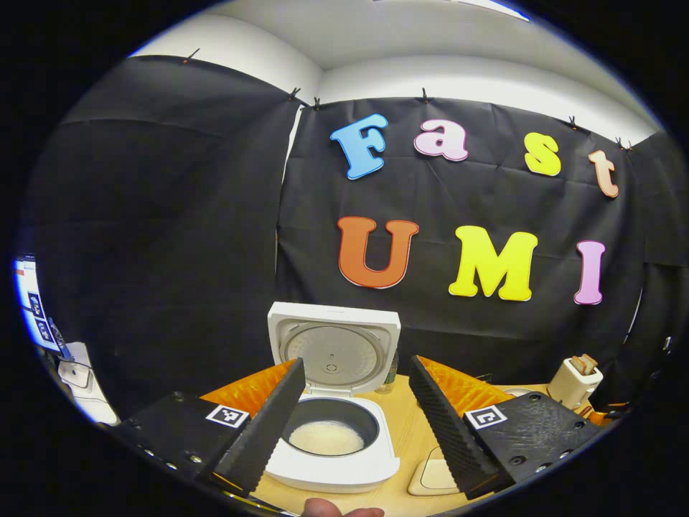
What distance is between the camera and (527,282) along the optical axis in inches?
24.74

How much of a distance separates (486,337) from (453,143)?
83.9 cm

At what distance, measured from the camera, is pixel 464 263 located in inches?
28.29

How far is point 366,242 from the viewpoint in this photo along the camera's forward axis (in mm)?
848

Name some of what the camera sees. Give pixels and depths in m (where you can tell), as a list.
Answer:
- pale flat container (430, 477)
- rice cooker (333, 438)
- toaster (574, 380)
- tabletop (410, 430): 0.386 m

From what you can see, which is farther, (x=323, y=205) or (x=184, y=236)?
(x=323, y=205)

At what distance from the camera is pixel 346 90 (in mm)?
870

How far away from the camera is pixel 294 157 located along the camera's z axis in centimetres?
91.7

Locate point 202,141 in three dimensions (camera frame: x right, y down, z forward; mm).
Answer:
(-503, -452, 577)

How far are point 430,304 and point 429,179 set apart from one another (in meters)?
0.52

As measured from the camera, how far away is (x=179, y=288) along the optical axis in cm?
61.6

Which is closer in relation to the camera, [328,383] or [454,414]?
[454,414]

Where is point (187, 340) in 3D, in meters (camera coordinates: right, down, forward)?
(-0.575, 0.327, 0.633)

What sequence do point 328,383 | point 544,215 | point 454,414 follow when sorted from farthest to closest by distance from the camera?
1. point 544,215
2. point 328,383
3. point 454,414

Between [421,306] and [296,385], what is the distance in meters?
0.73

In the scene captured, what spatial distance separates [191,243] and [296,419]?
663 mm

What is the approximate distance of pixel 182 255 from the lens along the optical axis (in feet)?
2.04

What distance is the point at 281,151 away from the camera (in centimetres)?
87.4
